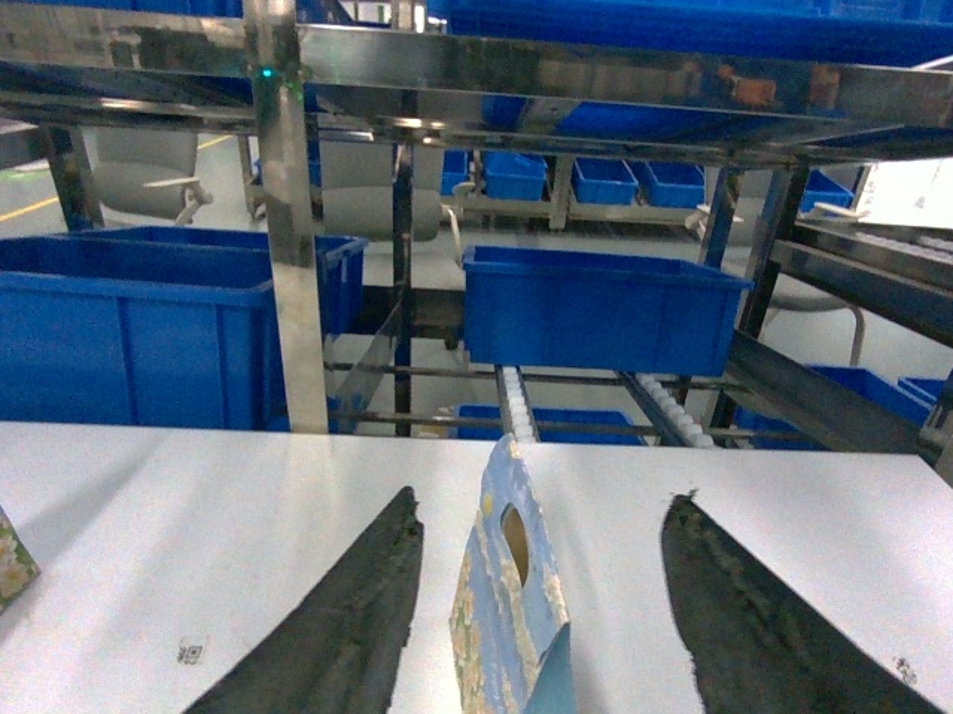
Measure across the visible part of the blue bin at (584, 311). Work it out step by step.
Actual size ~ 44.6 cm
Opposite edges: (465, 303), (732, 321)
Size in pixels = sqrt((732 - 465)**2 + (321 - 303)**2) = 268 px
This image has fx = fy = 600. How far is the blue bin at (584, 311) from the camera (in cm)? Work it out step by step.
Distance = focal length * actual size / size in pixels = 600 * 44.6 / 268 = 99.9 cm
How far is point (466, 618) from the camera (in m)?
0.352
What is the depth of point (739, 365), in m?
1.087
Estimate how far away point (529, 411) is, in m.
0.826
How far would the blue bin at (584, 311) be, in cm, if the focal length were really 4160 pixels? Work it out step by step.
Distance = focal length * actual size / size in pixels = 4160 * 44.6 / 268 = 692.3 cm
